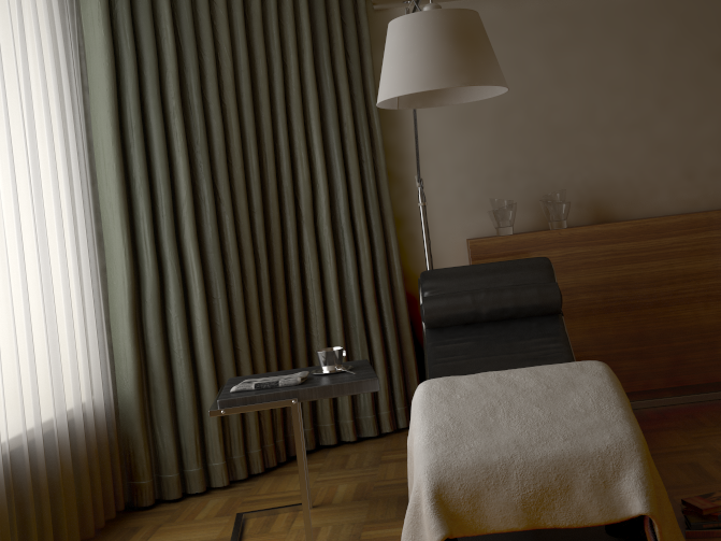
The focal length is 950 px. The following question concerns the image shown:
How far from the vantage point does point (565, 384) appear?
9.12ft

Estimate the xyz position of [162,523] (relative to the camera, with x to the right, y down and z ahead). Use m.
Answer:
(-0.73, 0.94, 3.72)

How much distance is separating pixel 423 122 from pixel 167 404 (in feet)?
6.58

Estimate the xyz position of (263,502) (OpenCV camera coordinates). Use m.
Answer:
(-0.37, 0.89, 3.80)

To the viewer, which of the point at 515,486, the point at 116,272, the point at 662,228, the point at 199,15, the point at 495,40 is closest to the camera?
the point at 515,486

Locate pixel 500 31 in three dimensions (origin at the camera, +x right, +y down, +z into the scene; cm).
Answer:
(74, -127, 493)

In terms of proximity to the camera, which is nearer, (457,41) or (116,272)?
(457,41)

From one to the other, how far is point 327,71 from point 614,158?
5.20ft

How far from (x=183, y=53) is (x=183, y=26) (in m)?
0.12

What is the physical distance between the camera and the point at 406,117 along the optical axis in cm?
500

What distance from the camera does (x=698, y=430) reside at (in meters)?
3.98

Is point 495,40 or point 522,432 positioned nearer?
point 522,432

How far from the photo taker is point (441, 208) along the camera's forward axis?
5006mm

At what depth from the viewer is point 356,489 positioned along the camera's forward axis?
3.80m

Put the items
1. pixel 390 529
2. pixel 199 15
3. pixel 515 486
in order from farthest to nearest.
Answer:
pixel 199 15, pixel 390 529, pixel 515 486

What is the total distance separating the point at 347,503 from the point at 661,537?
1.46 m

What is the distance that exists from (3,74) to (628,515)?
2.33 metres

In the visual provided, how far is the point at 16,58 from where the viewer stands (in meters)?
3.23

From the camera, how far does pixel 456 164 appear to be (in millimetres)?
4990

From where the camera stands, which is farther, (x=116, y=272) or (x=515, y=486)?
(x=116, y=272)

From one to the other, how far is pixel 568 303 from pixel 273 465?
156cm

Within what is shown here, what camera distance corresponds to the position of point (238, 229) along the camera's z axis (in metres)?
4.25

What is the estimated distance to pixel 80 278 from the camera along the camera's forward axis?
369cm
